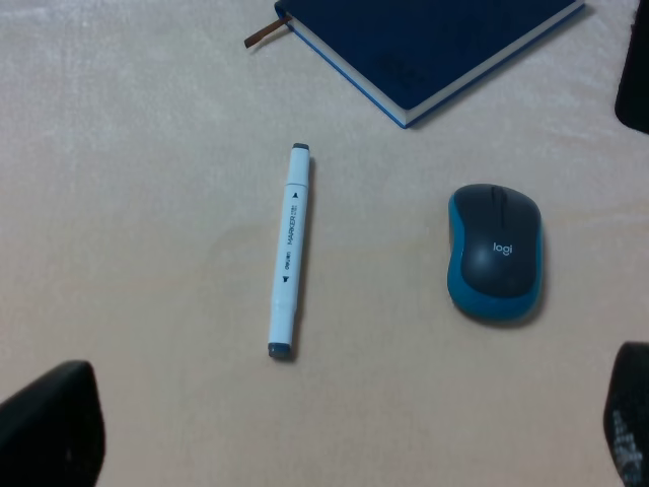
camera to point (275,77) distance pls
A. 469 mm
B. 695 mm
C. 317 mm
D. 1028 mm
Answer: A.
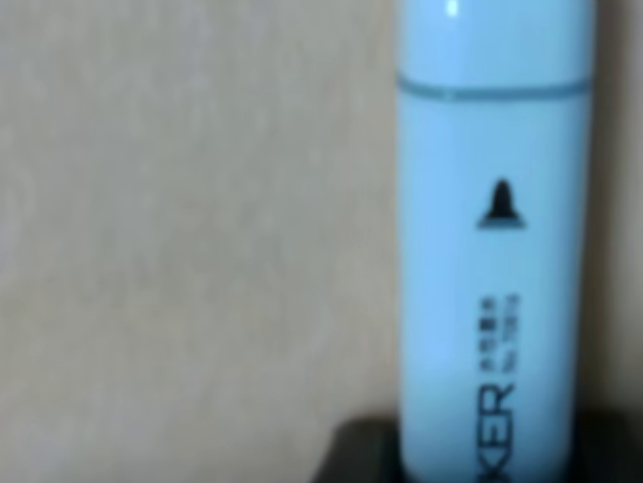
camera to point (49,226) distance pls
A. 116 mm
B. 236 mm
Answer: A.
